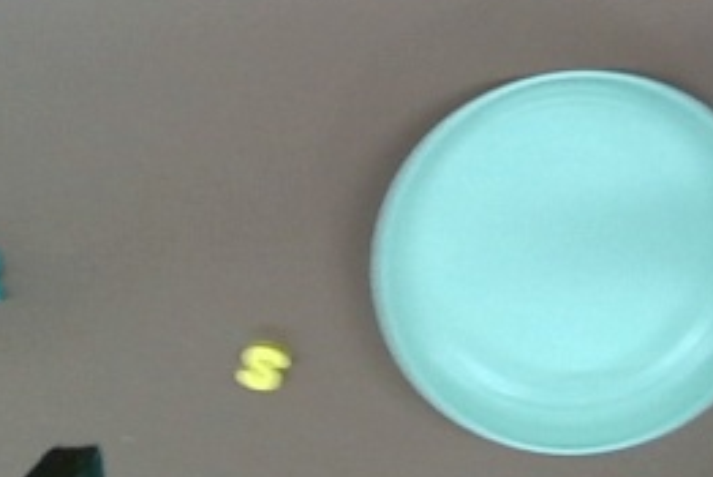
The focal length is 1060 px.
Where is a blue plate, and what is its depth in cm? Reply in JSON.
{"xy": [581, 233], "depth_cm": 52.9}
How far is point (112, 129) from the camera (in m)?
0.516
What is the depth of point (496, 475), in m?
0.563
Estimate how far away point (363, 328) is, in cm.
54.2
